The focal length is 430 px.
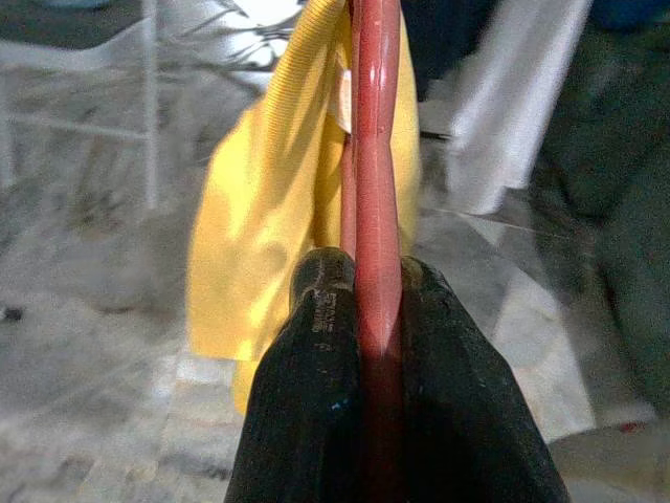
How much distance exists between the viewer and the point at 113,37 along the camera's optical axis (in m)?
0.890

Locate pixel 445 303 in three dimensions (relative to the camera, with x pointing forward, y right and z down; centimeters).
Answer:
(7.4, 1.8, 0.9)

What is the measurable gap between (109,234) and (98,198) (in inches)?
5.63

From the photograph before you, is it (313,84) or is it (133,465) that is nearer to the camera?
(313,84)

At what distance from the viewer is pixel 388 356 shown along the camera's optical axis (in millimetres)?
70

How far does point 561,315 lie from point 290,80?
106.5 centimetres

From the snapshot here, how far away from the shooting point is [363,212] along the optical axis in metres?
0.087

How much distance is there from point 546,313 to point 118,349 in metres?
0.952

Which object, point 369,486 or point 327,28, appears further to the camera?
point 327,28

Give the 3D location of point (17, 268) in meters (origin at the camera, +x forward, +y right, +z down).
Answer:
(0.960, -0.725, 0.046)

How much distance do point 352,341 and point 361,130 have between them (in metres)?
0.049

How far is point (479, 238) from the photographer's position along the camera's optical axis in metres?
1.123

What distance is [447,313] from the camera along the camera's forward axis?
0.233 feet

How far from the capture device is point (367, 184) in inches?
3.51

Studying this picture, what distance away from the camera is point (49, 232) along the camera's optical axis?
103.0 centimetres

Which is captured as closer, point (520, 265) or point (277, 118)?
point (277, 118)

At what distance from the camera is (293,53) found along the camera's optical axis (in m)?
0.115

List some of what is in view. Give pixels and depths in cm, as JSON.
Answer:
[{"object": "red-pink rod", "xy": [374, 209], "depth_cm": 8.6}]
